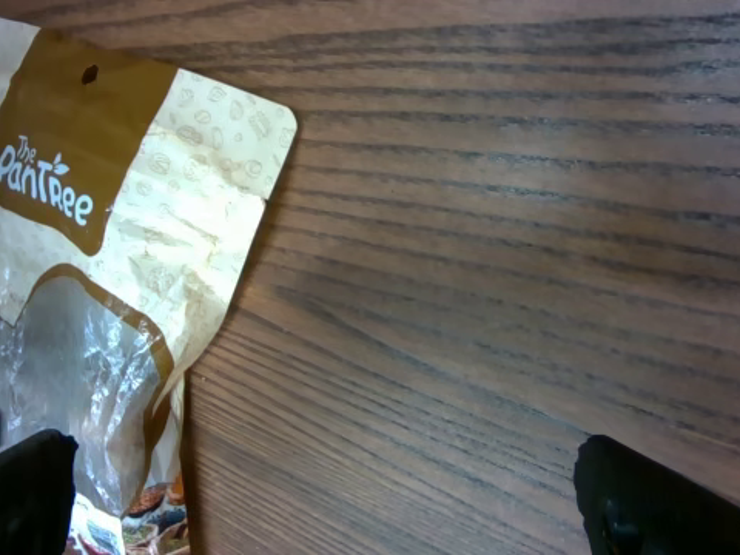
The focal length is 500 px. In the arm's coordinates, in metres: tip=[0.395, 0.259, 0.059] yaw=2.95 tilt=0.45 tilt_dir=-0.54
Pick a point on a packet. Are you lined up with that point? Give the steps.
Packet: at (121, 154)
Spot straight below the gripper: (427, 337)
Error right in the image ≈ -0.095 m
Error up in the image ≈ 0.052 m
Image right, in the arm's axes = (cos(yaw), sin(yaw)) = (cos(2.95), sin(2.95)) = (-0.982, 0.190)
Image up, in the arm's axes = (-sin(yaw), cos(yaw)) = (-0.190, -0.982)
Move = error right × image right + error up × image up = -0.095 × (-0.982, 0.190) + 0.052 × (-0.190, -0.982) = (0.083, -0.069) m
New position = tip + move = (0.395, 0.259) + (0.083, -0.069) = (0.478, 0.190) m
Length of the move = √(0.083² + (-0.069)²) = 0.108 m
Lined up (within 0.02 m)? 0.108 ≥ 0.02, so no
